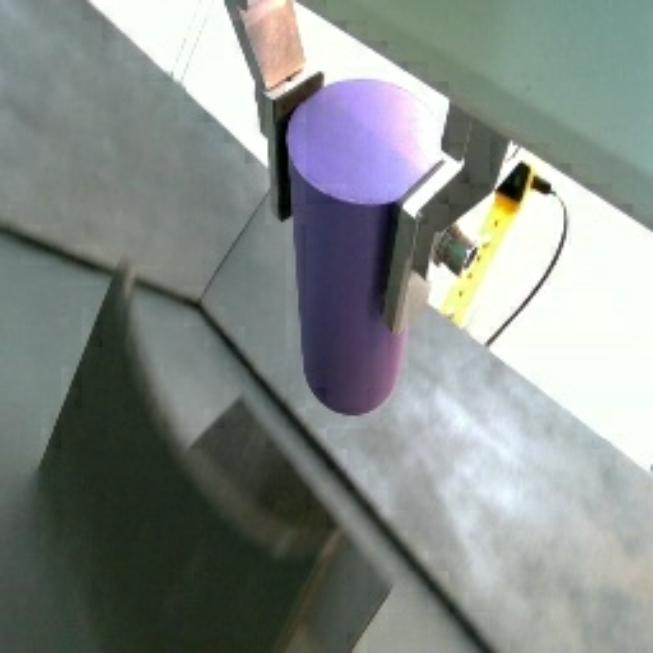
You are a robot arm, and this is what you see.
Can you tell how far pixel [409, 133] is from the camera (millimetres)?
Around 125 millimetres.
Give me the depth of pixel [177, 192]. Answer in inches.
17.9 inches or so.
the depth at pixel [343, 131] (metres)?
I'd estimate 0.126 metres.
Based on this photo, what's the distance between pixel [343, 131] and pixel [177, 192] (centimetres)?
The distance is about 37.5 centimetres.
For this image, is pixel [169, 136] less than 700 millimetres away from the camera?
Yes.
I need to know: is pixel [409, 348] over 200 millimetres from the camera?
Yes.
